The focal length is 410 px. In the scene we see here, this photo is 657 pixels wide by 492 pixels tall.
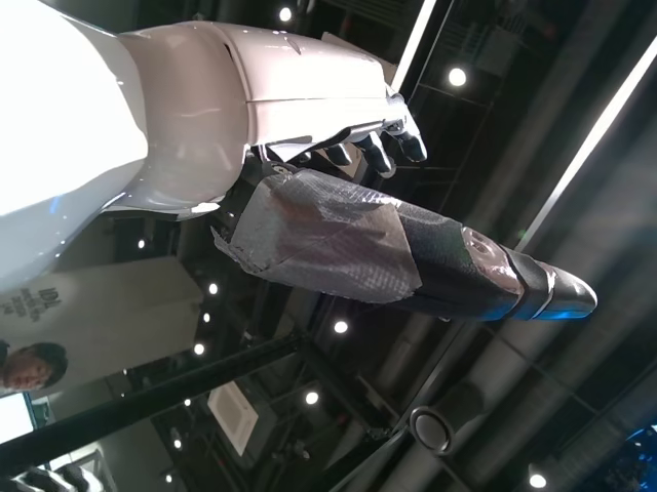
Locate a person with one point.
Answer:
(25, 364)

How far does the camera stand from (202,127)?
12.7cm
